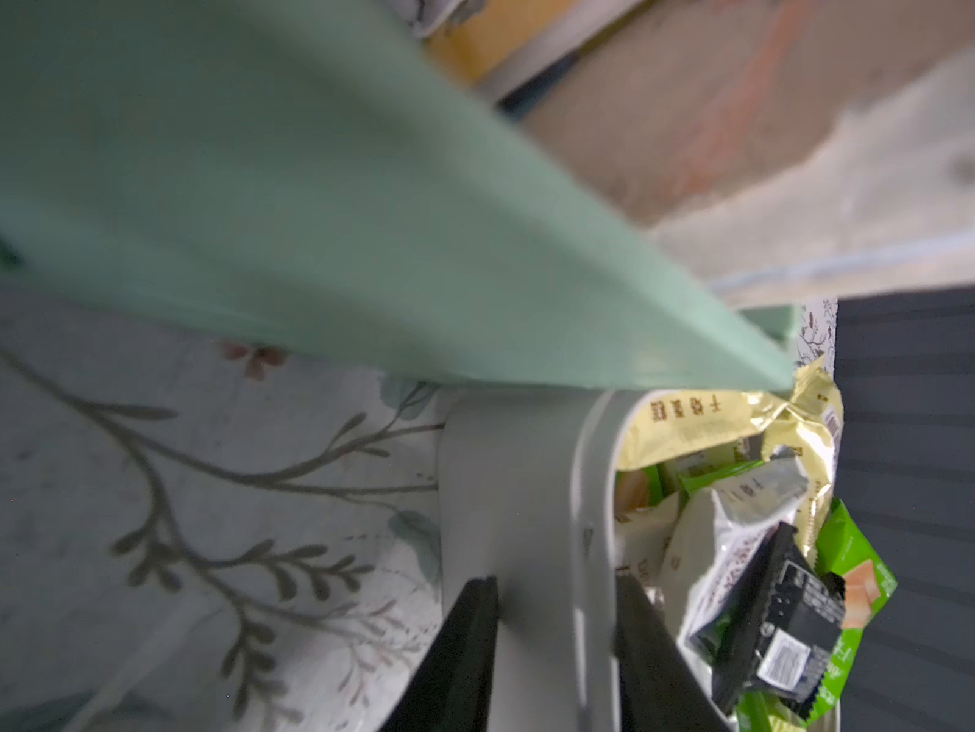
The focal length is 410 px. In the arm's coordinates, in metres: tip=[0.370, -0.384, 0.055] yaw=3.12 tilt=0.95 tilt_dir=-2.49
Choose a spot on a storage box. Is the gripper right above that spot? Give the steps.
Storage box: at (588, 506)
Going straight down, the gripper lands at: (463, 560)
Offset right in the picture ≈ -0.005 m, after correcting for the viewing angle (in raw pixels, the point is right of the landing spot)
Offset up in the picture ≈ 0.023 m
Picture right, in the arm's axes = (cos(yaw), sin(yaw)) = (cos(3.12), sin(3.12)) = (-1.000, 0.022)
Picture up, in the arm's axes = (-sin(yaw), cos(yaw)) = (-0.022, -1.000)
Move = offset right × picture right + offset up × picture up = -0.005 × (-1.000, 0.022) + 0.023 × (-0.022, -1.000) = (0.004, -0.023) m
Goal = tip + move = (0.370, -0.384) + (0.004, -0.023) = (0.374, -0.407) m
Length of the move = √(0.004² + (-0.023)²) = 0.023 m
Lined up (within 0.02 m)? 0.023 ≥ 0.02, so no
